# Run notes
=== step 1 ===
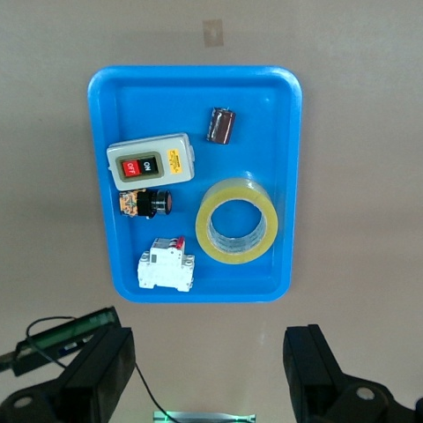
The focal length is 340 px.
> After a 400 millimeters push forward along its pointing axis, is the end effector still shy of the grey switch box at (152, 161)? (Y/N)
N
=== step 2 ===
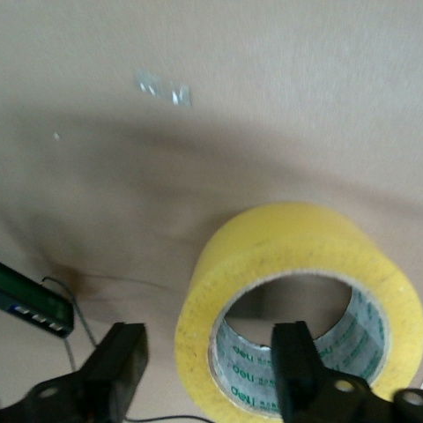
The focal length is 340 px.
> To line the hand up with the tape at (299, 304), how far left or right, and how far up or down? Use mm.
right: 50, up: 7
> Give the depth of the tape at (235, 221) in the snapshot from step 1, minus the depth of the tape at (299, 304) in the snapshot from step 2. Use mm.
306
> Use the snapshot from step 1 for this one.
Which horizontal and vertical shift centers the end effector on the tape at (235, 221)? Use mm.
right: 16, up: 23
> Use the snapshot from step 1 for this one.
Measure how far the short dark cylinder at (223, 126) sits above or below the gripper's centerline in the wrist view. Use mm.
up: 151
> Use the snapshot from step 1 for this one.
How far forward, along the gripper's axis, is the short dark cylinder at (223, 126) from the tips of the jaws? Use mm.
285
